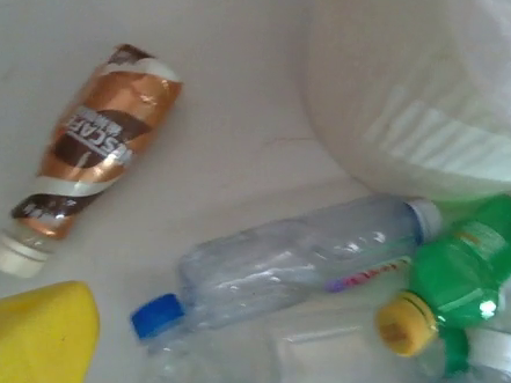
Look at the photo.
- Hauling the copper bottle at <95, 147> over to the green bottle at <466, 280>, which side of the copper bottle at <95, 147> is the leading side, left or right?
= right
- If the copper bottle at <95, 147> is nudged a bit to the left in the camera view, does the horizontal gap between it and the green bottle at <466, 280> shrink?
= no
